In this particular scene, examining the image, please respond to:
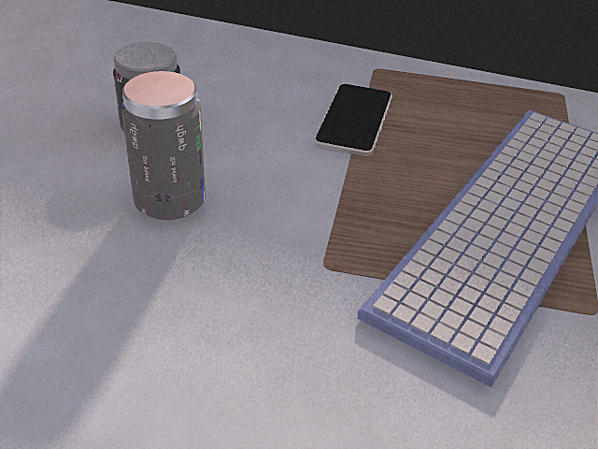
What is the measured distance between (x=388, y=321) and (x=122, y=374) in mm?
231

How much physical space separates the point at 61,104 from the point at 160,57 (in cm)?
17.6

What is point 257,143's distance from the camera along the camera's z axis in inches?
33.95

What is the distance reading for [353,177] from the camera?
81.7 cm

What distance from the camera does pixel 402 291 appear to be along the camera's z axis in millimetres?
657

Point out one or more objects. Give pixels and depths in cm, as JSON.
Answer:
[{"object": "keyboard", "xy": [492, 250], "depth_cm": 70.6}, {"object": "phone", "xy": [353, 120], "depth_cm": 89.4}]

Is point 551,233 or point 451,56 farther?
point 451,56

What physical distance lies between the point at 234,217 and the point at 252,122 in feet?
0.62

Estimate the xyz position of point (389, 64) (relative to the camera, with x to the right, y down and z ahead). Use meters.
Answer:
(0.130, -0.231, 1.032)

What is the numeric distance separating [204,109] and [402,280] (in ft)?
1.26

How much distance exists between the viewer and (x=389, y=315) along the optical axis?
0.64m

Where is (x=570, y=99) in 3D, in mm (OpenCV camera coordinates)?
(370, -170, 977)

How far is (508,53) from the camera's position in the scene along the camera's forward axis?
4.308 ft

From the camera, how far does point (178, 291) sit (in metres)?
0.67

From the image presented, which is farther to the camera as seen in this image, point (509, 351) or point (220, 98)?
point (220, 98)

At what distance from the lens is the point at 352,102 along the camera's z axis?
0.93m

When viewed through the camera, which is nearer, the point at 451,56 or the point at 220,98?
the point at 220,98

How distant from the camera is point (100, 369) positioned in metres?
0.60
